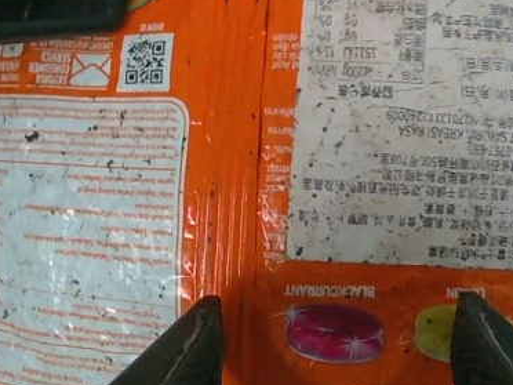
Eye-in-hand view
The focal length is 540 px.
From the wrist camera, does the orange packet seen at (406, 113) show up left or right of the gripper?
Answer: right
Depth of the orange packet seen at (406, 113) from the viewer? Report lengths in meters.
Answer: 0.098
How much do I need to move up or down, in my own frame, to center the gripper on the orange packet seen at (406, 113)? Report lengths in meters. Use signs: + is down.
Answer: -0.032
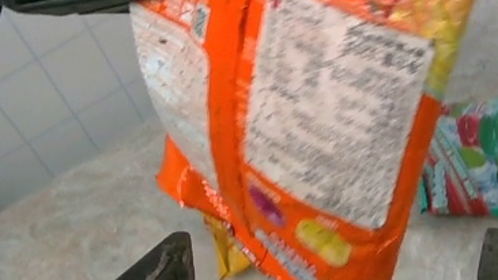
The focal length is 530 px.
Depth of the orange snack packet seen at (321, 79) from the viewer? Report lengths in meters.
Answer: 0.141
How much do I need to move up or down, in my own frame, to center the gripper on the orange snack packet seen at (321, 79)? Report lengths in meters. Count down as positive.
Answer: -0.008
